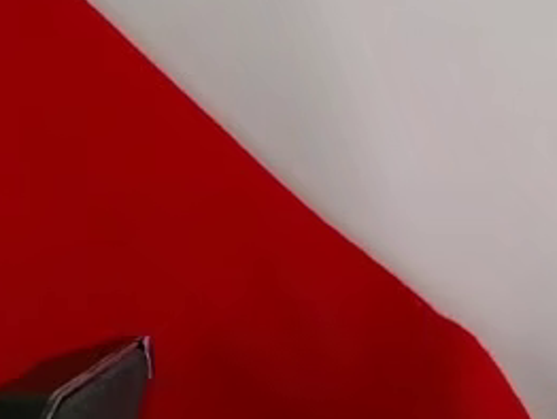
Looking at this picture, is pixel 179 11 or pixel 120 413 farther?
pixel 179 11

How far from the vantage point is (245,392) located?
0.337 ft

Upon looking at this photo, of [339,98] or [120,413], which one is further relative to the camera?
[339,98]

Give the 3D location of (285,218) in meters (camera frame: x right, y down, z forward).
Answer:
(0.001, 0.001, 0.116)

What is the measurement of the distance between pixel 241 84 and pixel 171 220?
1.06 inches

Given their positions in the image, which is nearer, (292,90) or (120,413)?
(120,413)

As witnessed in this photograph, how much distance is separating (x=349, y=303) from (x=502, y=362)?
0.021 metres

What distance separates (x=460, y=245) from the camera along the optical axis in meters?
0.111

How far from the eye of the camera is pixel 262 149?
0.407ft

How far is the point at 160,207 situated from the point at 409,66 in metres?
0.042

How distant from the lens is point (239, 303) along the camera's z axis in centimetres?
10.8

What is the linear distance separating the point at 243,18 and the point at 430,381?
0.216 feet

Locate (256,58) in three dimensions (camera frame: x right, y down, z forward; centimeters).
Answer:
(-0.3, -2.3, 13.0)

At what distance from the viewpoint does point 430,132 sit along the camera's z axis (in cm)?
11.9

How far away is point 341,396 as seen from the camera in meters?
0.100

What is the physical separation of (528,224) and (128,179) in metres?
0.055

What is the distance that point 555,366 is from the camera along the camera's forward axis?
10.3 centimetres

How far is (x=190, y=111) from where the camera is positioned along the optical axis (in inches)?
5.03

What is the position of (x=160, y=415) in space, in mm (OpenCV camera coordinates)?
(-15, 26, 104)

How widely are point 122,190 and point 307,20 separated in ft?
0.131

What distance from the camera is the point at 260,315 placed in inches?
4.20
